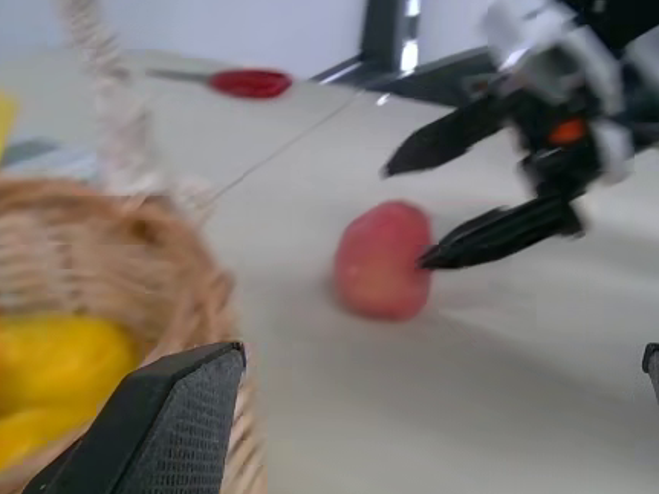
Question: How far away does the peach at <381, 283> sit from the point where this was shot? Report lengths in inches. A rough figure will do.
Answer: 13 in.

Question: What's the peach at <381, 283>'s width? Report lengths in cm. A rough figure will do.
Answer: 4 cm.

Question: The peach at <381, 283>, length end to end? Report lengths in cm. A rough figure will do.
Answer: 6 cm.

